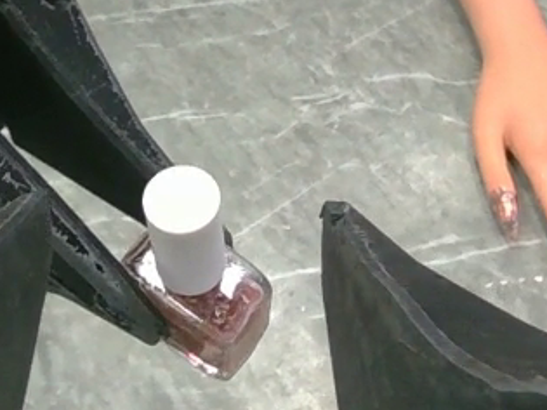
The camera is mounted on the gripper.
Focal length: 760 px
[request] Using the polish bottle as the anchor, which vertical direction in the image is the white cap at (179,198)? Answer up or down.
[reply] up
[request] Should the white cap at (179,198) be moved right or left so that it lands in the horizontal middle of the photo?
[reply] right
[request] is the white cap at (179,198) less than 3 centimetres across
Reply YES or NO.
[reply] YES.
